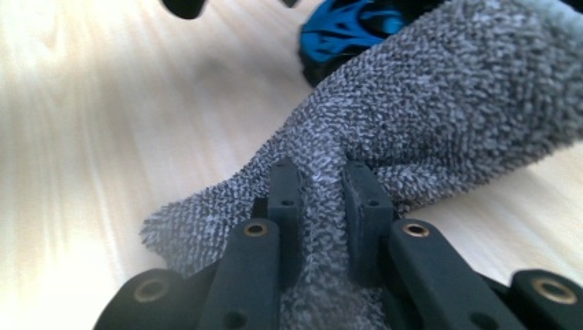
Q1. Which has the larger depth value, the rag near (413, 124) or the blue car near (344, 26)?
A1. blue car

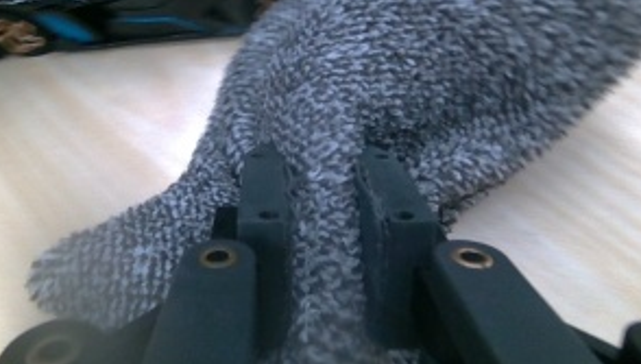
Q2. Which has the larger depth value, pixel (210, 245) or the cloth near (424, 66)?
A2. cloth near (424, 66)

